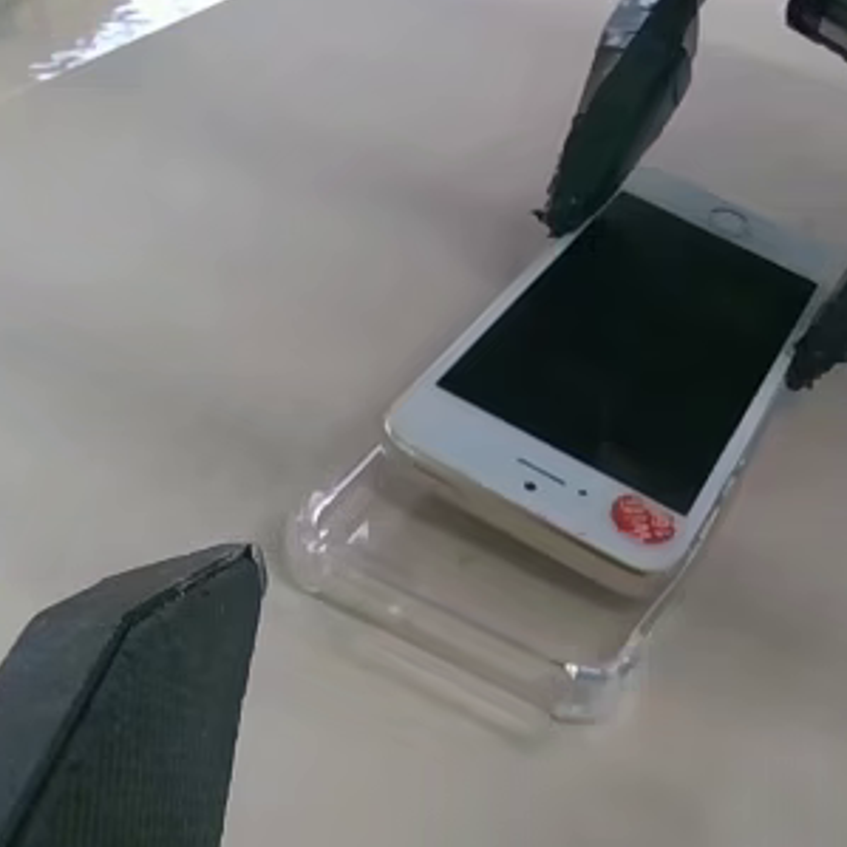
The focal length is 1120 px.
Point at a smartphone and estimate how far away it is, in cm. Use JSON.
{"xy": [590, 417], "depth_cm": 19.5}
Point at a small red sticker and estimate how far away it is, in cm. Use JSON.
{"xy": [641, 519], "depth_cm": 17.9}
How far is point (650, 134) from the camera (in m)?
0.242
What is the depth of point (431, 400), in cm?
18.9
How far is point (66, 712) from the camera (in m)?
0.065
